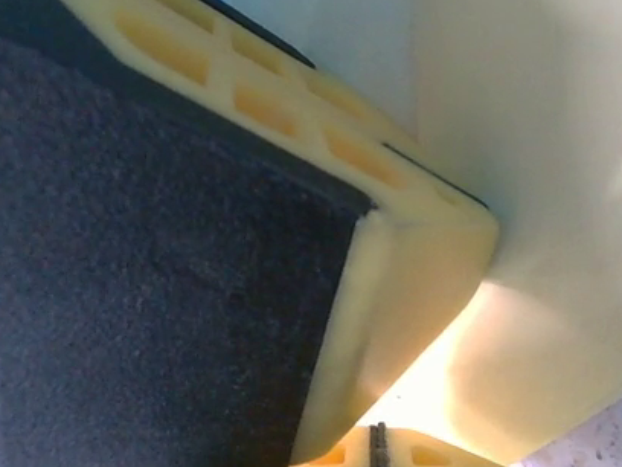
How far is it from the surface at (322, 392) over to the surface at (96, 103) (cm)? 3.6 cm
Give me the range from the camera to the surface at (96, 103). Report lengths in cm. 4.3 cm
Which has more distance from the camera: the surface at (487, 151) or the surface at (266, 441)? the surface at (487, 151)
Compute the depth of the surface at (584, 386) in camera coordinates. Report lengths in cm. 8.5 cm
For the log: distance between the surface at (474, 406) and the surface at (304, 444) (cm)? 4.2 cm
